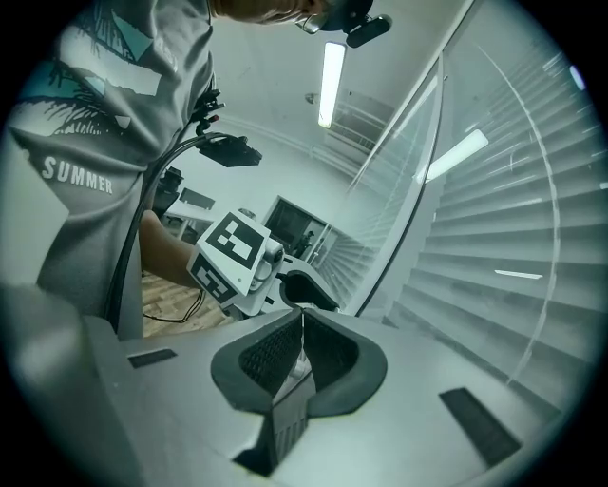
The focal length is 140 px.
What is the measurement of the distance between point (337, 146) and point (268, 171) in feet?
5.062

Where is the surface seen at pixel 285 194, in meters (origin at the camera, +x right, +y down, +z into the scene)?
(-0.388, -0.974, 2.970)

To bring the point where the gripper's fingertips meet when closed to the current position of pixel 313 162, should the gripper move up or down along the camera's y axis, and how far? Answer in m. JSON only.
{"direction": "up", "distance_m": 1.745}

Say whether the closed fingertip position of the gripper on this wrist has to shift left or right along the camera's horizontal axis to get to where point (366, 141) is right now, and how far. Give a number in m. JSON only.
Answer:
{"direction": "right", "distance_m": 1.049}

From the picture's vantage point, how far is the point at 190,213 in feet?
5.902

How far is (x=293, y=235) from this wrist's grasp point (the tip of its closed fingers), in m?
2.994

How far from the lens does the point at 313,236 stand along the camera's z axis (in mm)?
3071

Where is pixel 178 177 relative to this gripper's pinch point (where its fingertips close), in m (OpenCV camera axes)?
(-1.273, -0.692, 1.005)

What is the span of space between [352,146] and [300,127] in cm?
141.6

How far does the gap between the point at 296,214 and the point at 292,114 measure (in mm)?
2242

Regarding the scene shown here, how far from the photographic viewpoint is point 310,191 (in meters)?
2.949

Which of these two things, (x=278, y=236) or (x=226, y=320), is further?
(x=278, y=236)

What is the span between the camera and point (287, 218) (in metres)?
3.058

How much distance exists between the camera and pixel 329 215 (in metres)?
2.969

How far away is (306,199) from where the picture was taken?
296.7 centimetres

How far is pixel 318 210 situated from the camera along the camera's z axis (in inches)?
117.17

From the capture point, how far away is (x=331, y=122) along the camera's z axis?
163.5 centimetres

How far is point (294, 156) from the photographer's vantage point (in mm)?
2887

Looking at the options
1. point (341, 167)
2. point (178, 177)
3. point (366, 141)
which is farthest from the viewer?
point (341, 167)

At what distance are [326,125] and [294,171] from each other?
4.314 ft

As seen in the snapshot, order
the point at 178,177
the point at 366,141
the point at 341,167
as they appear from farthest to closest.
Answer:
the point at 341,167, the point at 366,141, the point at 178,177

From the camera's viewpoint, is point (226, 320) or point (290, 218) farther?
point (290, 218)

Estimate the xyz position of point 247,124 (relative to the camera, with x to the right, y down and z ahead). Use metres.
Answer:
(-1.253, -2.588, 2.561)

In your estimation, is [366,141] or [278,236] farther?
[278,236]

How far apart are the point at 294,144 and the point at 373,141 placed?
150.5 cm

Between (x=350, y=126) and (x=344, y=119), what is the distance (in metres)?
0.150

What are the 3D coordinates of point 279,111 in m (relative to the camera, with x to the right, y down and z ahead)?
(-0.537, -2.888, 2.564)
